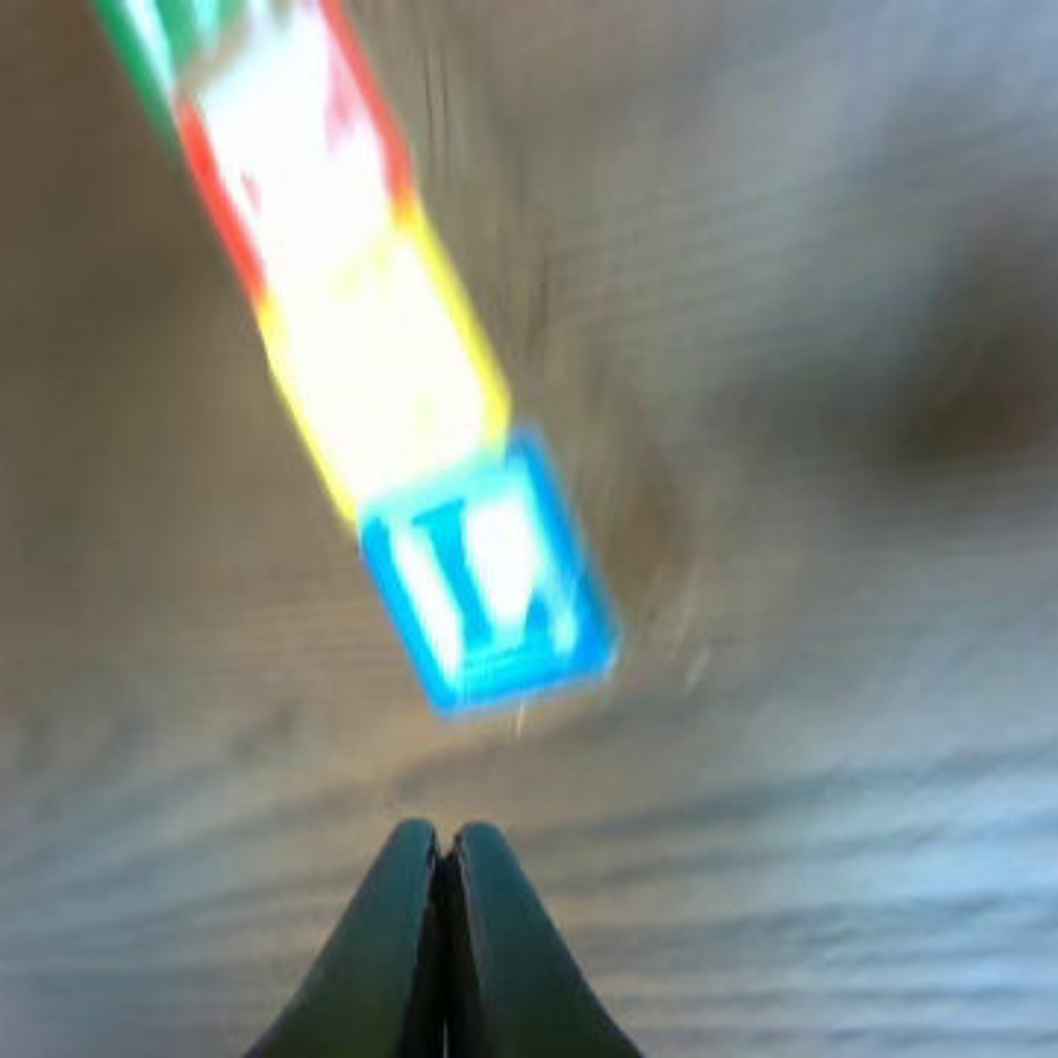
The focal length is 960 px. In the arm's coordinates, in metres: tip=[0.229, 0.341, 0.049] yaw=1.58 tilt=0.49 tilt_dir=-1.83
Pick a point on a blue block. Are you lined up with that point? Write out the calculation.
Blue block: at (480, 559)
Spot straight below the gripper: (627, 643)
Gap right in the picture: about -0.012 m
Gap up in the picture: about 0.021 m
Picture right, in the arm's axes = (cos(yaw), sin(yaw)) = (cos(1.58), sin(1.58)) = (-0.009, 1.000)
Picture up, in the arm's axes = (-sin(yaw), cos(yaw)) = (-1.000, -0.009)
Move = gap right * picture right + gap up * picture up = -0.012 * (-0.009, 1.000) + 0.021 * (-1.000, -0.009) = (-0.021, -0.012) m
Goal = tip + move = (0.229, 0.341) + (-0.021, -0.012) = (0.208, 0.329) m
Length of the move = sqrt((-0.021)^2 + (-0.012)^2) = 0.024 m
Lined up (within 0.02 m)? 0.024 >= 0.02, so no
